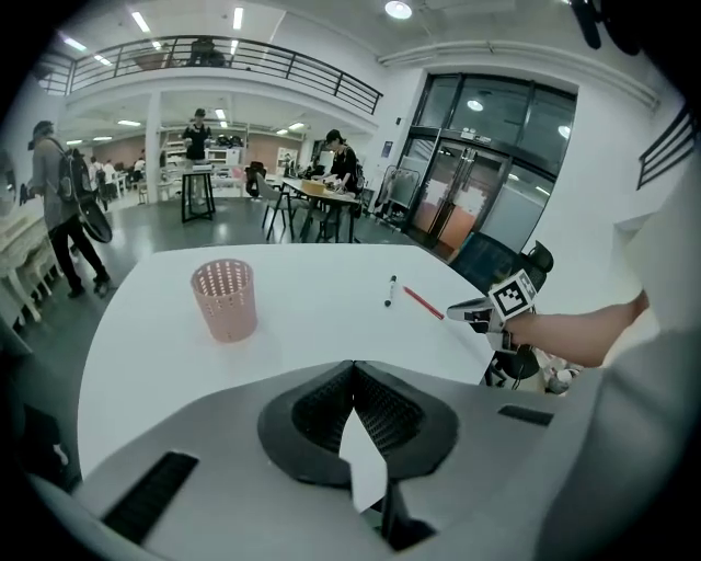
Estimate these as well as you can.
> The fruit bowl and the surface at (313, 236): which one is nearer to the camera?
I can't answer that: there isn't a fruit bowl in the photo.
> Point to the holder.
(225, 299)
